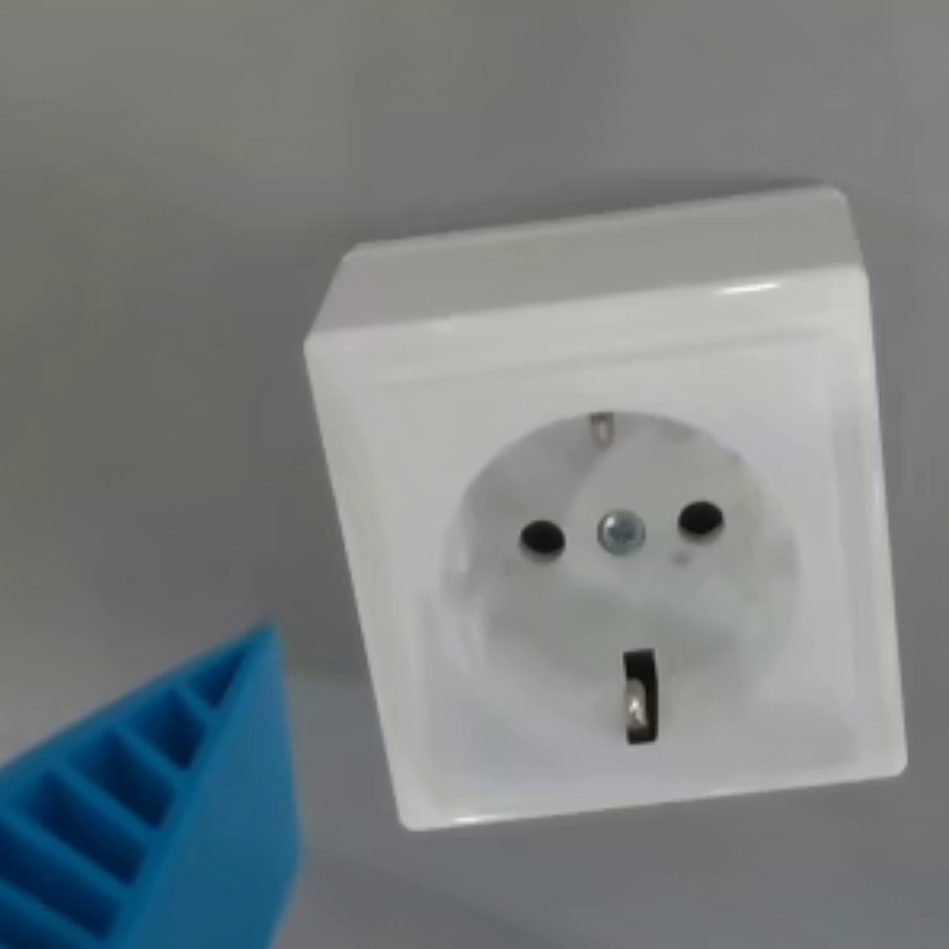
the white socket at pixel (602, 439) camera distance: 21.8 cm.
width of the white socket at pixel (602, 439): 5.9 cm.
